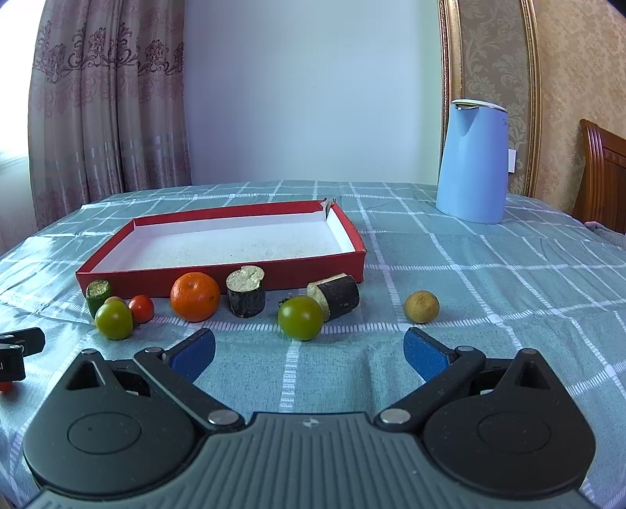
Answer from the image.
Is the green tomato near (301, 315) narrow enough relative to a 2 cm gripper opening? No.
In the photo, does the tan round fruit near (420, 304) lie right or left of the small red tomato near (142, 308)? Right.
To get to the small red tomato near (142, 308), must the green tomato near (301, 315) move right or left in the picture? Left.
